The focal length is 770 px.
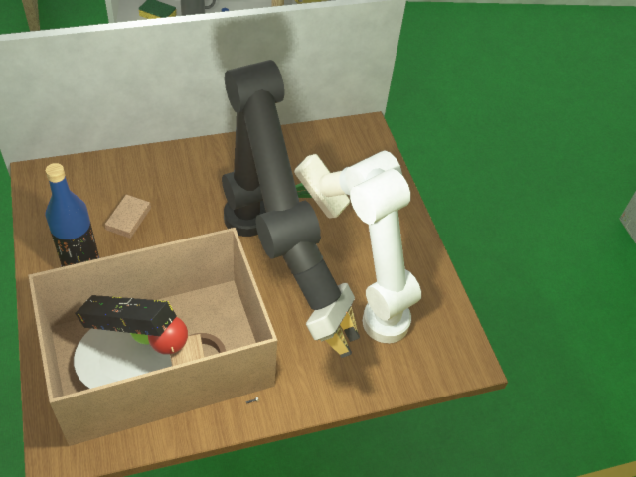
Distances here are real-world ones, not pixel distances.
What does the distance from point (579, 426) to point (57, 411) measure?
1755mm

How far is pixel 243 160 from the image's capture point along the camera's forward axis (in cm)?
148.9

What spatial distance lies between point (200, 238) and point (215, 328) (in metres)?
0.192

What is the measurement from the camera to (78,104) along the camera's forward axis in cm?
167.0

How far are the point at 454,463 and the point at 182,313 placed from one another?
1177 mm

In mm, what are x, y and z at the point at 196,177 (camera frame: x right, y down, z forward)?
(-280, -140, 1759)

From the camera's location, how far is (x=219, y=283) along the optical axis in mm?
1576

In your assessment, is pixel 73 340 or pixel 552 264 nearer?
pixel 73 340

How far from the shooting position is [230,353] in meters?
1.292

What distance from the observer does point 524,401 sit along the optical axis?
2.469 metres

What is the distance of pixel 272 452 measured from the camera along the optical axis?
2301 mm

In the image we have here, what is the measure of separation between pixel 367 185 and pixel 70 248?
0.587 metres

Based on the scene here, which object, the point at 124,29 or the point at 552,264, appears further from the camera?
the point at 552,264

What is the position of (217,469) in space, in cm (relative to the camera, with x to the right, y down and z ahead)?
(-29.7, 68.1, 225.7)

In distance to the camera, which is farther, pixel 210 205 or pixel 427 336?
pixel 210 205

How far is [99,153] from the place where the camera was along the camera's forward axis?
1.783 metres

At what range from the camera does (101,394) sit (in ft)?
4.094

